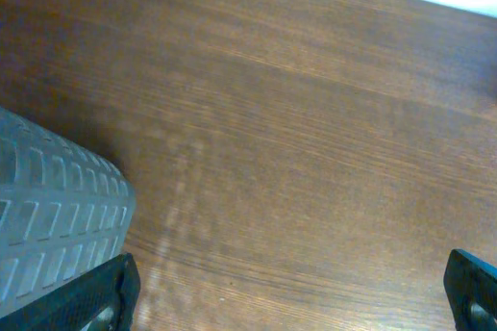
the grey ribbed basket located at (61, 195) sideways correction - 17 centimetres to the left
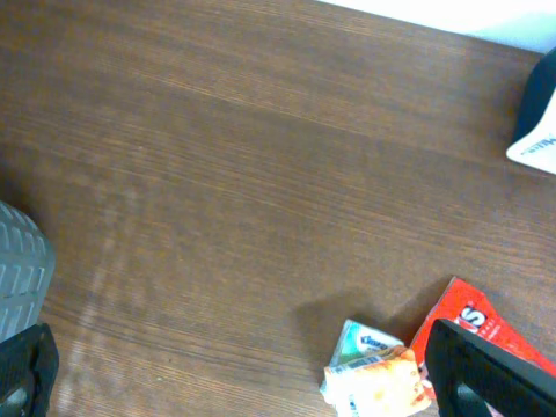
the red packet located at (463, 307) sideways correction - 21 centimetres to the right
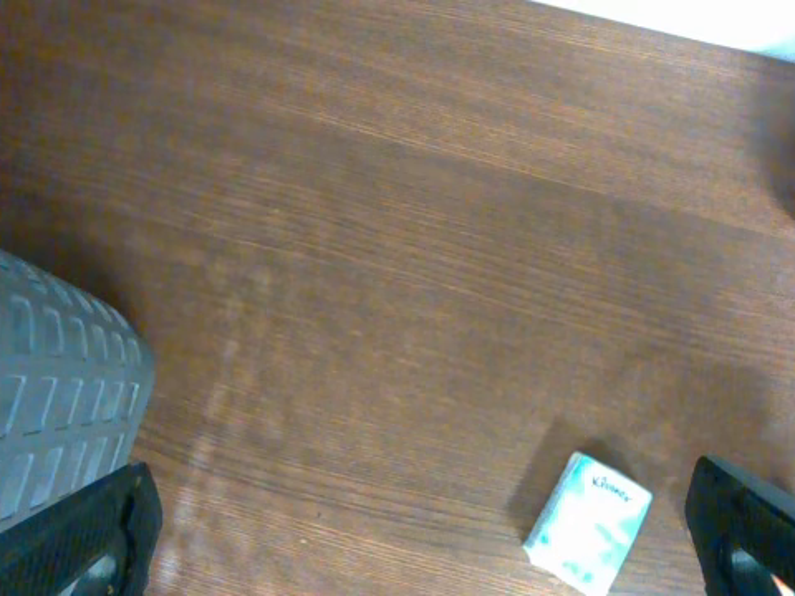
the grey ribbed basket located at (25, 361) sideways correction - 17 centimetres to the left
